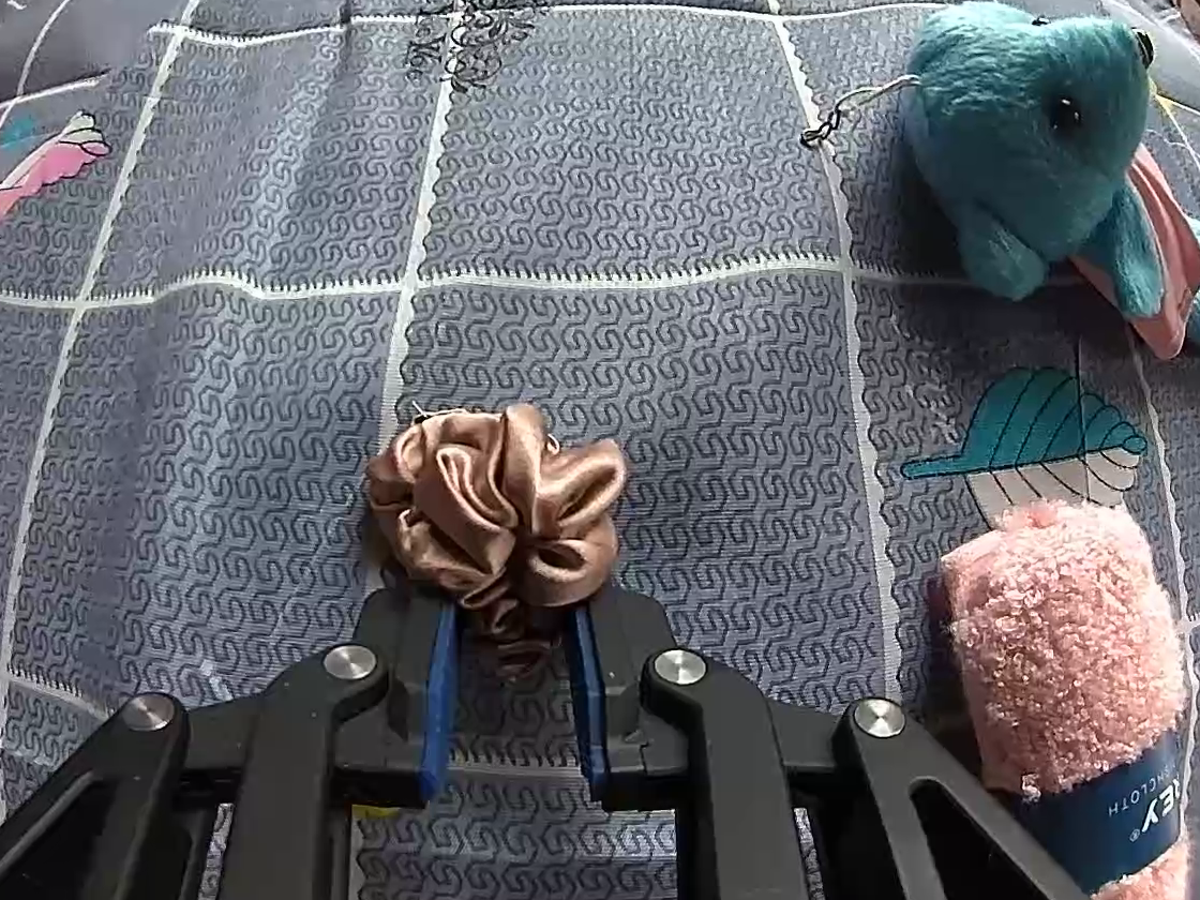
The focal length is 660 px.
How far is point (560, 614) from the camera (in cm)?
9.7
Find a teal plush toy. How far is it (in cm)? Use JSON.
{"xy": [1052, 152], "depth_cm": 10.6}
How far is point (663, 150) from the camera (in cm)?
16.4
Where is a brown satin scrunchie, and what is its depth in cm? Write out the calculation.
Position in the image: (499, 506)
Endpoints: (429, 584), (564, 448)
Apparent size = sqrt((564 - 429)^2 + (584 - 448)^2) = 192 px
Actual size: about 3.0 cm
Depth = focal length * actual size / apparent size = 660 * 3.0 / 192 = 10.3 cm
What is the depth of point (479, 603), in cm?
9.6
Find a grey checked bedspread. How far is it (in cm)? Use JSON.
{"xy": [623, 152], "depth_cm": 16.5}
